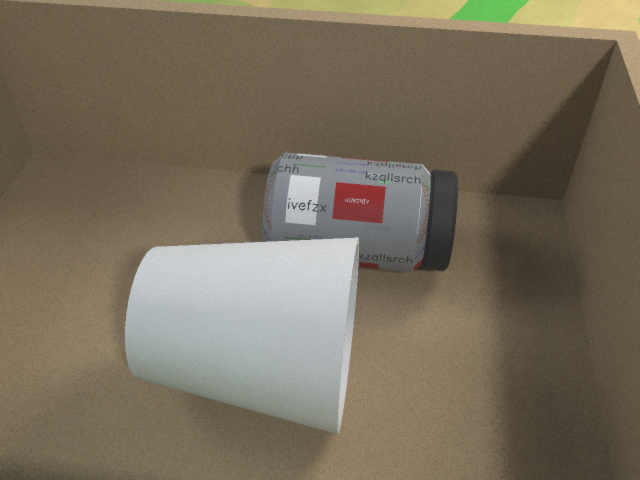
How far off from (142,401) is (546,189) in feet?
0.945

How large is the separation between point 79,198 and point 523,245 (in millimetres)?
293

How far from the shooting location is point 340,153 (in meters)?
0.455

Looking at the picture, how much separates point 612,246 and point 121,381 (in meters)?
0.263

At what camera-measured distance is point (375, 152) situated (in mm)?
450

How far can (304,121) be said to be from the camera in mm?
440

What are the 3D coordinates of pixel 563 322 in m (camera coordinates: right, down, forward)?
(0.137, 0.046, 0.382)

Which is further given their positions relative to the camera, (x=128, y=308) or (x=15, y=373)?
(x=15, y=373)

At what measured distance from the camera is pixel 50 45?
426 millimetres

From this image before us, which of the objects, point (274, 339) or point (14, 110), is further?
point (14, 110)

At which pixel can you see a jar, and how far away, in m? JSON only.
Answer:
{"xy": [365, 208], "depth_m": 0.368}

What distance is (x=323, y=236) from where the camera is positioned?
0.374 m

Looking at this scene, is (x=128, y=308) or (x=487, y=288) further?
(x=487, y=288)

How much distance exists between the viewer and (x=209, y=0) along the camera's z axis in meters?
0.674

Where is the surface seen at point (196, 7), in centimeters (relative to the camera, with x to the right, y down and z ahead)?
(-7.3, -13.8, 40.2)

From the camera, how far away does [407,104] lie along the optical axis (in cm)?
42.1

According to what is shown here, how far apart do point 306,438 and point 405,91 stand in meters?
0.214

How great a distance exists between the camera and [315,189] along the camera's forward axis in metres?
0.372
